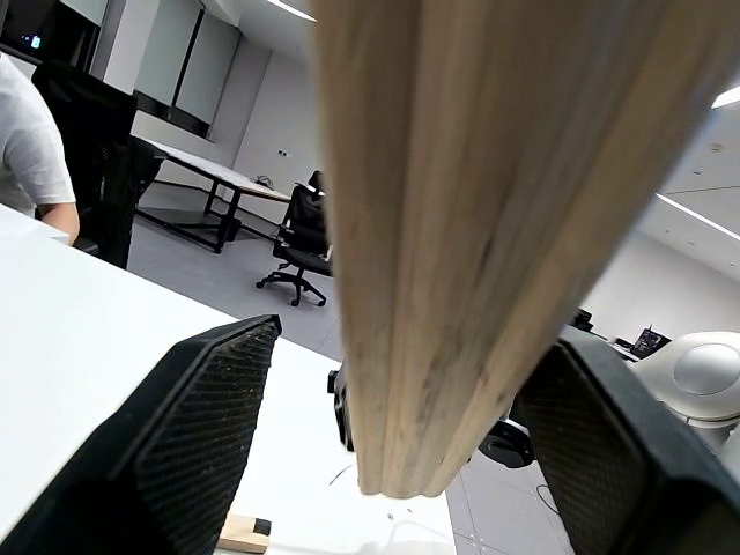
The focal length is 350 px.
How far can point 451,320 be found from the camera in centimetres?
6.4

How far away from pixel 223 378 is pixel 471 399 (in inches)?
2.14

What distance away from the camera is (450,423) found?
0.297ft

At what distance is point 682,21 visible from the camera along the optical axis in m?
0.04

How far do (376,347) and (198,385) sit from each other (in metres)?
0.03

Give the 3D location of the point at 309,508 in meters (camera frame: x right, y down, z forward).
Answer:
(-0.070, 0.205, 0.346)

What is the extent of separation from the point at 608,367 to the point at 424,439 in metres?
0.05

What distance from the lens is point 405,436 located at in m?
0.10

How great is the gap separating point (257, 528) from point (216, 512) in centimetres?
27.3

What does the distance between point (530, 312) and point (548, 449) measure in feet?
0.10

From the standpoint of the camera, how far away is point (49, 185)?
0.80 meters

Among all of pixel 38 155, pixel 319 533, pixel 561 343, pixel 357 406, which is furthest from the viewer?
pixel 38 155

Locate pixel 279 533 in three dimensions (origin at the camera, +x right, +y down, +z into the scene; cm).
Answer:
(-8.9, 20.5, 30.8)

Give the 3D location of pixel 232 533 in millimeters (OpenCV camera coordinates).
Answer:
(-115, 182, 273)

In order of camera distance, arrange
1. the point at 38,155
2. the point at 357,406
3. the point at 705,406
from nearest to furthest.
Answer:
the point at 357,406 < the point at 705,406 < the point at 38,155

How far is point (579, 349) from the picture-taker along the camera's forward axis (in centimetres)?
6.6

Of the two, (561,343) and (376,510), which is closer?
(561,343)

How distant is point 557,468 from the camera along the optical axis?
0.226 ft

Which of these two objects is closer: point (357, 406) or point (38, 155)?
point (357, 406)

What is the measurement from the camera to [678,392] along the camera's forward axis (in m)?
0.23

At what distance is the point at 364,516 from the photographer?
36.5 centimetres

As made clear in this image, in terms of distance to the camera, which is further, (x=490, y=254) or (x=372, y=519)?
(x=372, y=519)
